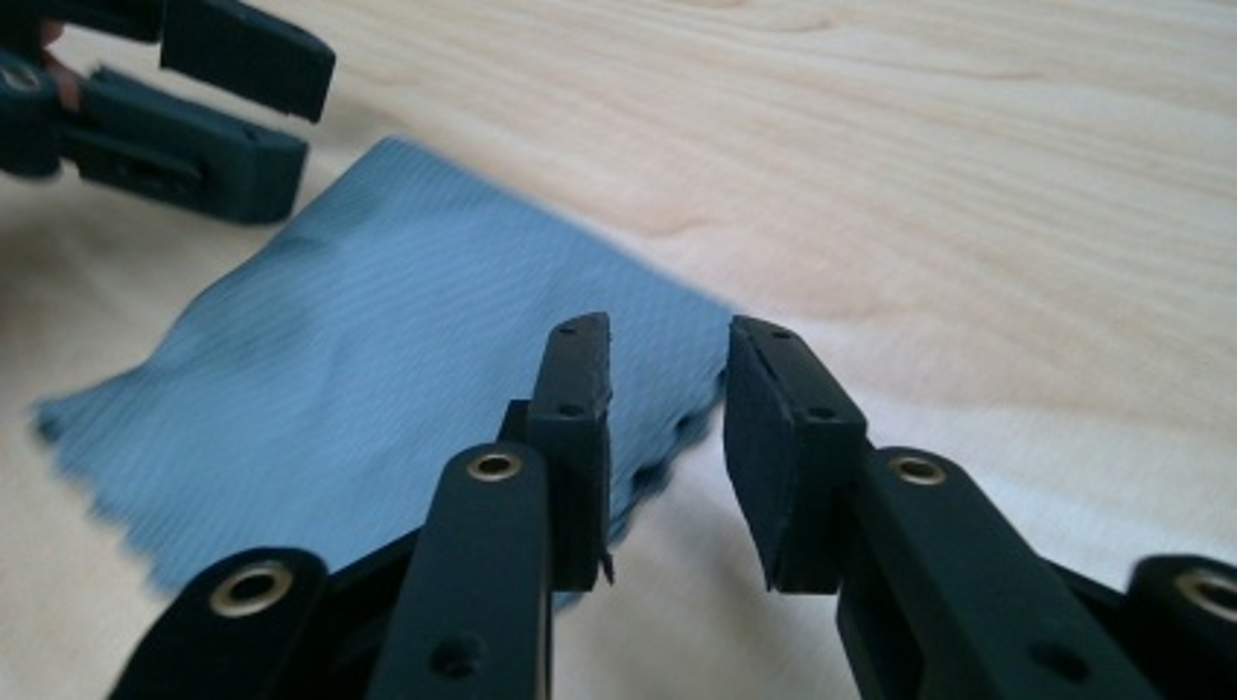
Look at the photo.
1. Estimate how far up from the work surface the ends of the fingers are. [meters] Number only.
0.026
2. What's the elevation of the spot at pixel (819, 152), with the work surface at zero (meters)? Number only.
0.000
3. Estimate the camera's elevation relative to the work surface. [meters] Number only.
0.124
